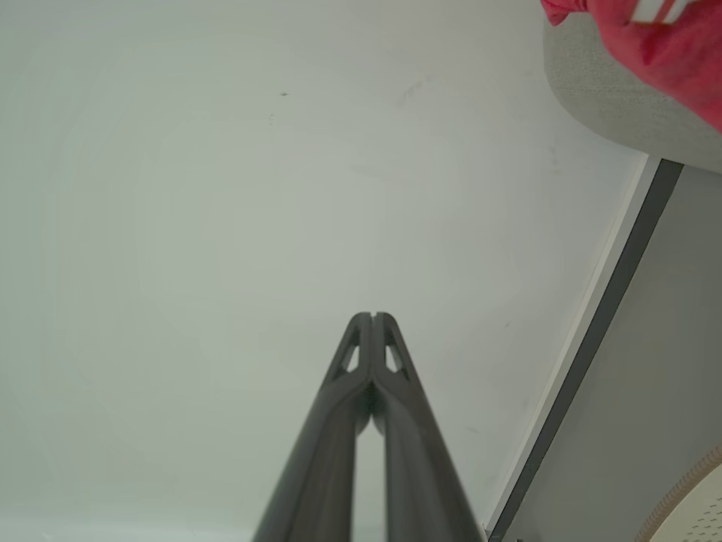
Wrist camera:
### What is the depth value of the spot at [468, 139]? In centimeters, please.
52

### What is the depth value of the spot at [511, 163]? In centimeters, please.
53

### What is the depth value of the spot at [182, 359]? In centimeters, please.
67

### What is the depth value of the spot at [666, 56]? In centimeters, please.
15

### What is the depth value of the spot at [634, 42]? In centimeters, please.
15

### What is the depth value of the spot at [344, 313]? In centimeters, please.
63

